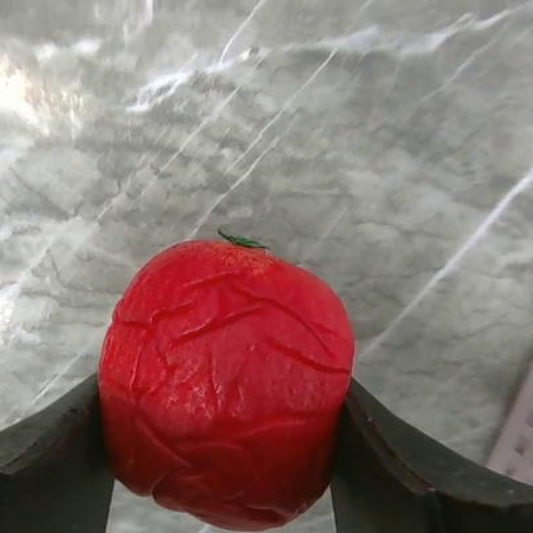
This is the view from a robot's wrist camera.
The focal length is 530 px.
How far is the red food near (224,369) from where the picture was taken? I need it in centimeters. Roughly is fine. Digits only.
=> 11
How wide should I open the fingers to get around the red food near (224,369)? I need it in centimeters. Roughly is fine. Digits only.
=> 5
